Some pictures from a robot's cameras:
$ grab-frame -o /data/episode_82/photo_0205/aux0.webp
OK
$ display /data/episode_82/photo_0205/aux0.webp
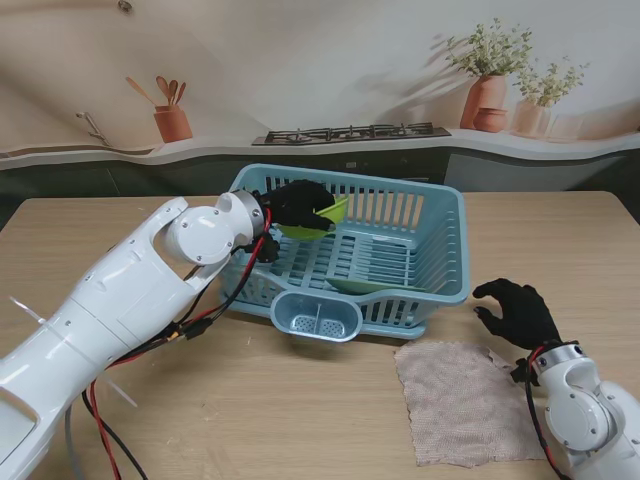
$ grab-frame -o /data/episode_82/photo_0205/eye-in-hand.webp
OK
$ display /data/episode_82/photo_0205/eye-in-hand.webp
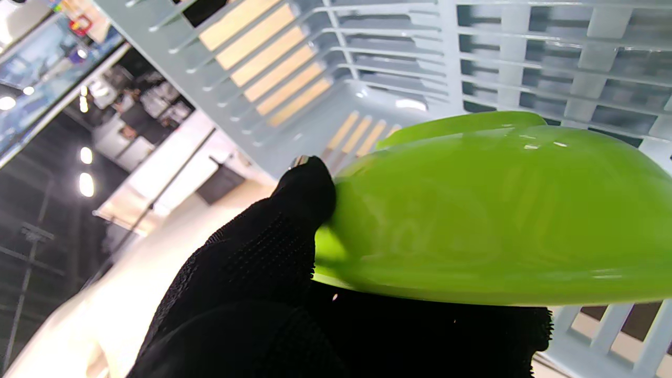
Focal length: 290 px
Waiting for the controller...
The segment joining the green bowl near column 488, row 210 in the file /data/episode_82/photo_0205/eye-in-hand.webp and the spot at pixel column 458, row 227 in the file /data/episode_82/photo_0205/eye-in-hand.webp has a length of 0.010 metres.
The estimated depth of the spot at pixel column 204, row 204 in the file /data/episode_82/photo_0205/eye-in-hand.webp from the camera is 0.878 metres.
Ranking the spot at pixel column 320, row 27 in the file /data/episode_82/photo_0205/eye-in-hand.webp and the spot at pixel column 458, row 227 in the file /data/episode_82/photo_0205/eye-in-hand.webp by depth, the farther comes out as the spot at pixel column 320, row 27 in the file /data/episode_82/photo_0205/eye-in-hand.webp.
